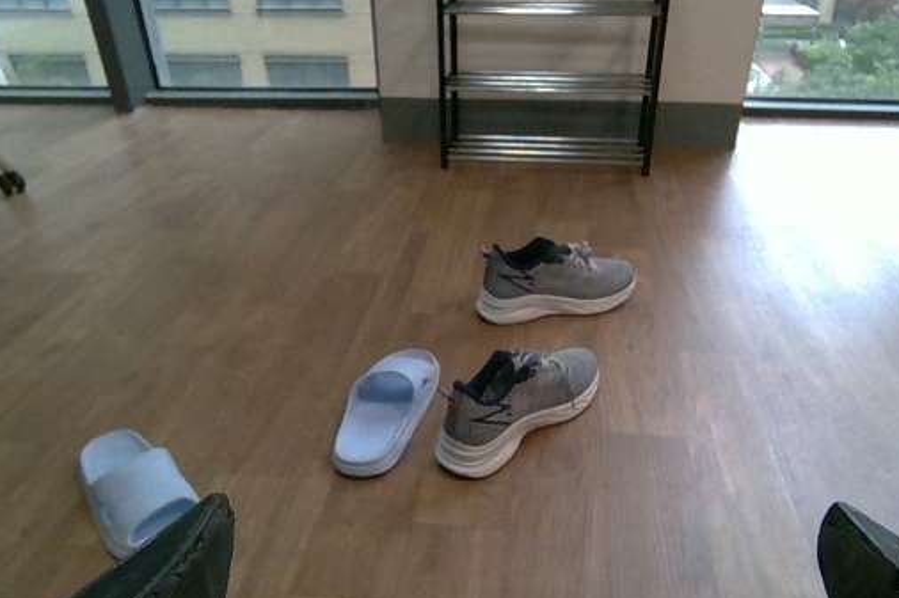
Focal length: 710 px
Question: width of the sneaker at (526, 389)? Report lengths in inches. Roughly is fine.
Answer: 4 in.

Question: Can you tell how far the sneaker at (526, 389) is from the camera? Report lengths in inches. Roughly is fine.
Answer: 34 in.

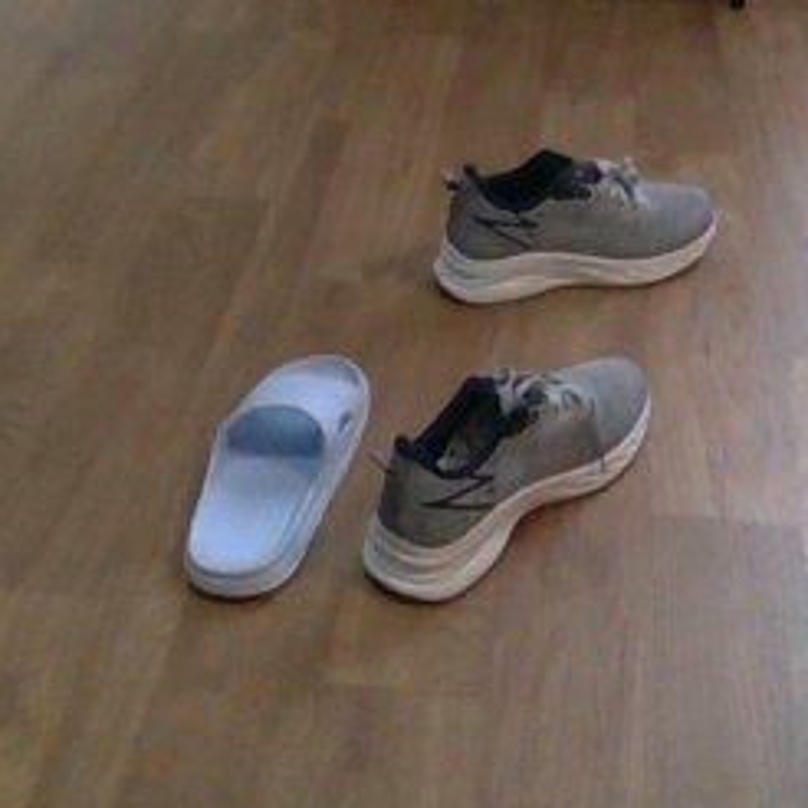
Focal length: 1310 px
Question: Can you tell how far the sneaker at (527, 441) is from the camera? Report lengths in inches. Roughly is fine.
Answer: 32 in.

